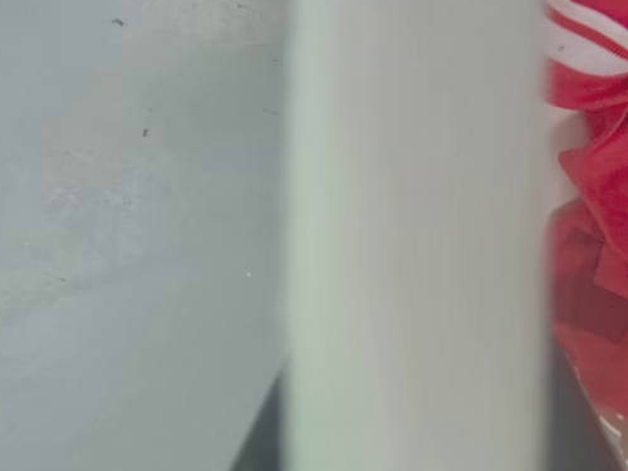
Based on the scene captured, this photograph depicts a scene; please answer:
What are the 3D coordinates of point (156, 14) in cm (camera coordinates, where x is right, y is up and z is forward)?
(-4.9, 7.0, 20.0)

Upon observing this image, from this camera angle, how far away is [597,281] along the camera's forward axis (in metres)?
0.17

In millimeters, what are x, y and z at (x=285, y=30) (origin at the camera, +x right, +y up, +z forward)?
(-9, 65, 195)

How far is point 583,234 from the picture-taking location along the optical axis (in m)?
0.17

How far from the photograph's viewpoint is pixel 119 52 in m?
0.20

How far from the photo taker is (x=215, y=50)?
19.9 centimetres

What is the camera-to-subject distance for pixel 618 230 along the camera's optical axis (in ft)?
0.51

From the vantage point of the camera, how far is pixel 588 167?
0.514ft

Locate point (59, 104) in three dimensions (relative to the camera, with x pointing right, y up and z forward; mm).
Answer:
(-78, 41, 207)

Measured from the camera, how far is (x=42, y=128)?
0.684 ft

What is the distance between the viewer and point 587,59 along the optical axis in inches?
5.89

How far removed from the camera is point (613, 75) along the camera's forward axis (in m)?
0.15
